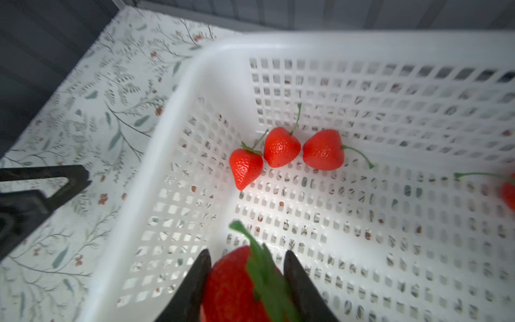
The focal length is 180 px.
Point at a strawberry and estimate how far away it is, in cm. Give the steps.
Pixel: (322, 149)
Opposite edges: (337, 130), (338, 167)
Size in the image = √((338 − 337)² + (167 − 130)²) = 37 px
True size ≈ 3.4 cm
Distance from the camera = focal length × true size ÷ size in the image = 180 × 3.4 ÷ 37 = 16.5 cm
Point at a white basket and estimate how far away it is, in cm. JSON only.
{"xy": [399, 237], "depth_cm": 16.7}
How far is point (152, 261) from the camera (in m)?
0.14
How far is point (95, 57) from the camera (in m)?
0.39
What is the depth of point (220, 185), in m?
0.20
